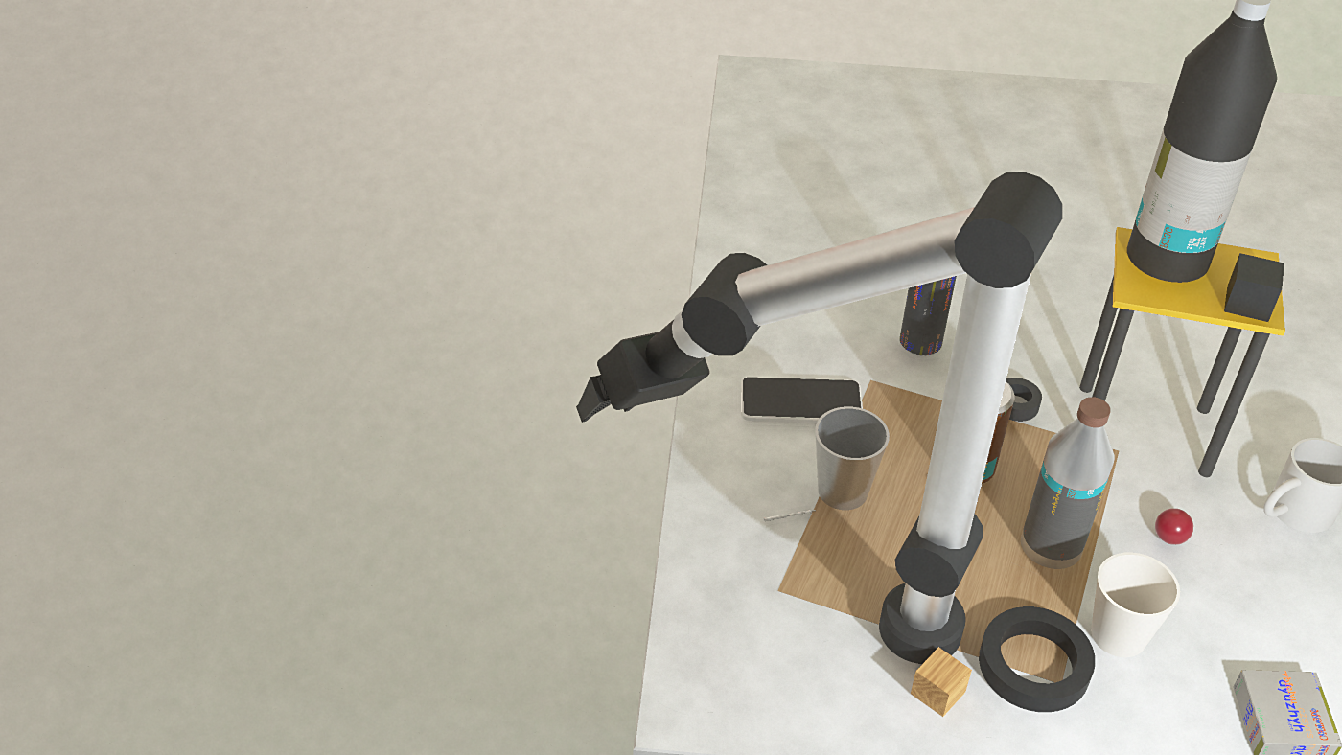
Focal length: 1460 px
Query: In the real world, how wide is the cup near x=1134, y=593?
Result: 0.08 metres.
Query: Can you measure the cup near x=1134, y=593 to the mug near x=1305, y=492?
Result: 0.24 metres.
